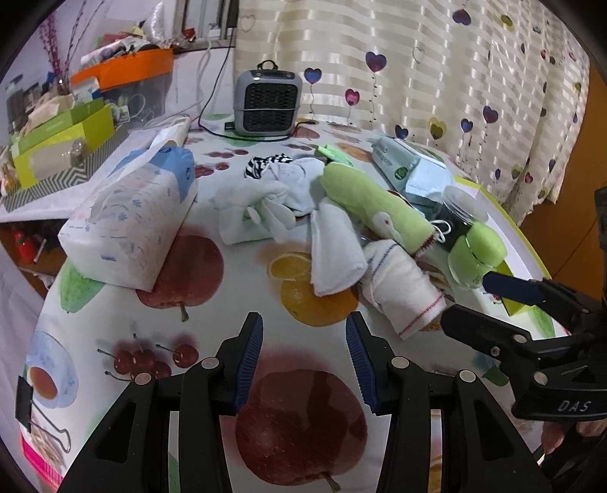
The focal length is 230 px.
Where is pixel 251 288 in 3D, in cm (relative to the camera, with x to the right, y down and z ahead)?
(-4.1, 2.4, 18.1)

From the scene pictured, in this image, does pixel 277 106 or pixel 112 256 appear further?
pixel 277 106

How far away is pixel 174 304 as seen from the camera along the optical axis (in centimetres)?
16.0

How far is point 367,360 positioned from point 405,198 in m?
0.285

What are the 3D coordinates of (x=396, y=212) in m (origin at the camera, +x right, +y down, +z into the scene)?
(0.073, -0.035, 0.170)

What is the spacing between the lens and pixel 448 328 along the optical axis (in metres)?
0.106

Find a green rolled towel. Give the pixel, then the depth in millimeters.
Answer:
[372,207], 179 millimeters

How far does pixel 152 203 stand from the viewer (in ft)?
0.488

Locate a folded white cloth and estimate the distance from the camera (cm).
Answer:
[334, 254], 17.7 cm

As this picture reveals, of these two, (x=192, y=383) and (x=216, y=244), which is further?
(x=216, y=244)

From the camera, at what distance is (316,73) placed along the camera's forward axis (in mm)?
457

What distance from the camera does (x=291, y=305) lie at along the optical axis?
177mm

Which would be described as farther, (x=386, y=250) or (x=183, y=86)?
(x=183, y=86)

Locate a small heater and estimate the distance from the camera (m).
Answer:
(266, 101), 0.337 m

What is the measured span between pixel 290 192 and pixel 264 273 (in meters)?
0.086

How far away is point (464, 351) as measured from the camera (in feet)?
0.536

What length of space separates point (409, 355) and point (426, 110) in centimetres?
72.2

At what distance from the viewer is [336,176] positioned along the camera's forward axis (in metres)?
0.190

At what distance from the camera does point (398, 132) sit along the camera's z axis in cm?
59.9

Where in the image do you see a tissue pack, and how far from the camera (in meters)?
(133, 224), 0.129 meters

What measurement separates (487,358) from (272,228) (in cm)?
24.4
